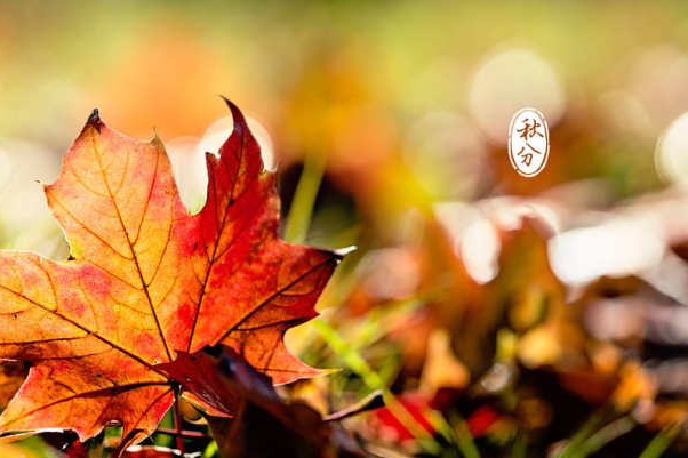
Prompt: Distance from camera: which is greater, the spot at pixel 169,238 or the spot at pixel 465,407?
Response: spot at pixel 465,407

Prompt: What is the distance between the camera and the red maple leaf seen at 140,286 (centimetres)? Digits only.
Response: 39.0

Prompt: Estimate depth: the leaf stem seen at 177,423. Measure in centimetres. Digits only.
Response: 39.7

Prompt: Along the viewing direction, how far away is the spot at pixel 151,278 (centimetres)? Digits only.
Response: 38.9

